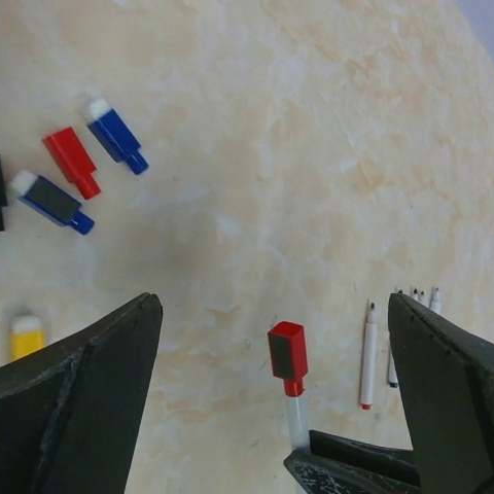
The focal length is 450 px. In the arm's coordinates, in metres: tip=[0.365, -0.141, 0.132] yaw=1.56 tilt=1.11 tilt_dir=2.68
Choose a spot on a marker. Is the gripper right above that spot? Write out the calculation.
Marker: pixel (369, 340)
Going straight down, the gripper lands at: (126, 293)
Error right in the image ≈ 0.212 m
Error up in the image ≈ -0.044 m
Image right, in the arm's axes = (cos(yaw), sin(yaw)) = (cos(1.56), sin(1.56)) = (0.011, 1.000)
Image up, in the arm's axes = (-sin(yaw), cos(yaw)) = (-1.000, 0.011)
Move = error right × image right + error up × image up = 0.212 × (0.011, 1.000) + (-0.044) × (-1.000, 0.011) = (0.046, 0.212) m
Target = tip + move = (0.365, -0.141) + (0.046, 0.212) = (0.411, 0.071) m
Length of the move = √(0.046² + 0.212²) = 0.217 m
Lined up (within 0.02 m)? 0.217 ≥ 0.02, so no
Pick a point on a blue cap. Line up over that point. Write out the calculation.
Blue cap: pixel (81, 223)
Going straight down, the gripper lands at: (126, 293)
Error right in the image ≈ -0.027 m
Error up in the image ≈ 0.034 m
Image right, in the arm's axes = (cos(yaw), sin(yaw)) = (cos(1.56), sin(1.56)) = (0.011, 1.000)
Image up, in the arm's axes = (-sin(yaw), cos(yaw)) = (-1.000, 0.011)
Move = error right × image right + error up × image up = -0.027 × (0.011, 1.000) + 0.034 × (-1.000, 0.011) = (-0.034, -0.027) m
Target = tip + move = (0.365, -0.141) + (-0.034, -0.027) = (0.331, -0.168) m
Length of the move = √((-0.034)² + (-0.027)²) = 0.043 m
Already lined up (within 0.02 m)? 0.043 ≥ 0.02, so no
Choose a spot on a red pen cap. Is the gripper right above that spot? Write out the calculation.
Red pen cap: pixel (288, 352)
Going straight down, the gripper lands at: (126, 293)
Error right in the image ≈ 0.035 m
Error up in the image ≈ -0.024 m
Image right, in the arm's axes = (cos(yaw), sin(yaw)) = (cos(1.56), sin(1.56)) = (0.011, 1.000)
Image up, in the arm's axes = (-sin(yaw), cos(yaw)) = (-1.000, 0.011)
Move = error right × image right + error up × image up = 0.035 × (0.011, 1.000) + (-0.024) × (-1.000, 0.011) = (0.024, 0.035) m
Target = tip + move = (0.365, -0.141) + (0.024, 0.035) = (0.389, -0.106) m
Length of the move = √(0.024² + 0.035²) = 0.042 m
Lined up (within 0.02 m)? 0.042 ≥ 0.02, so no
